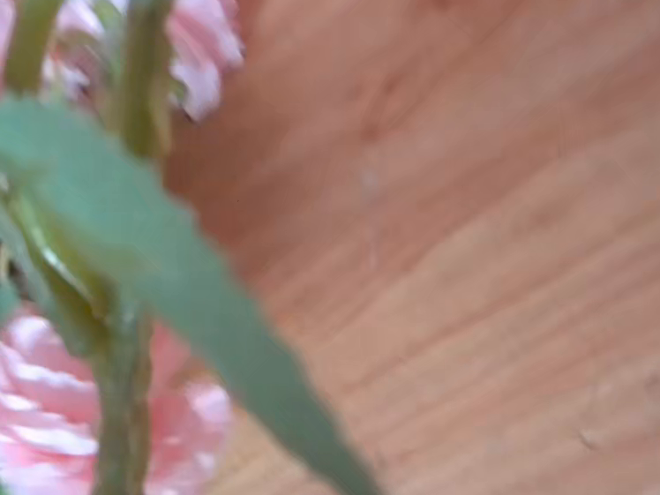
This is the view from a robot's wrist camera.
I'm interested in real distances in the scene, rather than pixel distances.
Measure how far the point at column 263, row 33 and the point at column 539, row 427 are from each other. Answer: about 0.151 m
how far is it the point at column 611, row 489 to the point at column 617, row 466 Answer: about 0.006 m
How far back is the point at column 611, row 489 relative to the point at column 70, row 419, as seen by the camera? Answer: about 0.062 m
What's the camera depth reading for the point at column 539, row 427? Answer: about 0.196 m
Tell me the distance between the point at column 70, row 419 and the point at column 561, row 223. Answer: about 0.146 m
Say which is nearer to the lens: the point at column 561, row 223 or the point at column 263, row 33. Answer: the point at column 561, row 223
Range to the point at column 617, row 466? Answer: about 0.191 m
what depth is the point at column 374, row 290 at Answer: about 0.210 m
